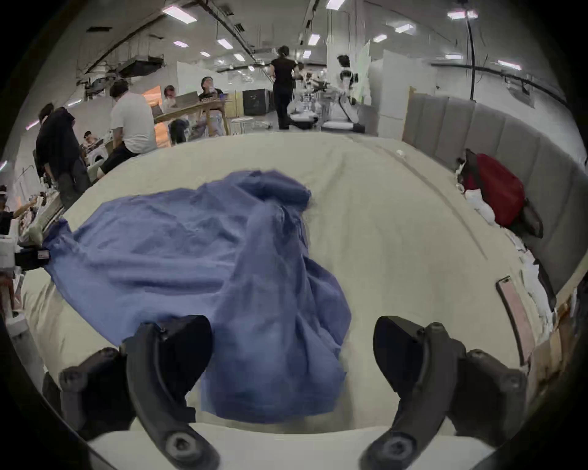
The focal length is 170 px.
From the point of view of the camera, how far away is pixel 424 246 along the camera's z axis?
20.8 cm

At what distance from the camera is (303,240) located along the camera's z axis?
21.5 cm

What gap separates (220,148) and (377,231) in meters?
0.640

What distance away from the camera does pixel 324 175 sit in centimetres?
36.4

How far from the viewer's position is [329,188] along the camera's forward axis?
31.7 centimetres

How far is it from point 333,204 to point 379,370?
0.782 ft

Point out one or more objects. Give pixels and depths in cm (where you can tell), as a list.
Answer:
- shirt (175, 248): 20.0 cm
- red bag (495, 191)

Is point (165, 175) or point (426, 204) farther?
point (165, 175)

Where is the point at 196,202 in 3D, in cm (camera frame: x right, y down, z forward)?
(-17.0, -5.7, 27.0)

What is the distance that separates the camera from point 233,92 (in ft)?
17.563

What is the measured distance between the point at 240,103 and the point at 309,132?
731.4 centimetres

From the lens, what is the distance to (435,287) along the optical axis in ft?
0.520

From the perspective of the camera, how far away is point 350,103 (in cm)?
214.3

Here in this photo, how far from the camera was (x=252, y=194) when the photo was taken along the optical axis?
0.847 ft

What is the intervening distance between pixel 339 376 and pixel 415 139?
107.1cm

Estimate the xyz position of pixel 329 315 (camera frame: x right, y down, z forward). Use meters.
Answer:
(0.031, 0.072, 0.143)

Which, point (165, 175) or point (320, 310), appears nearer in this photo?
point (320, 310)

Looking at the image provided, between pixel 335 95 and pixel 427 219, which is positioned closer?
pixel 427 219
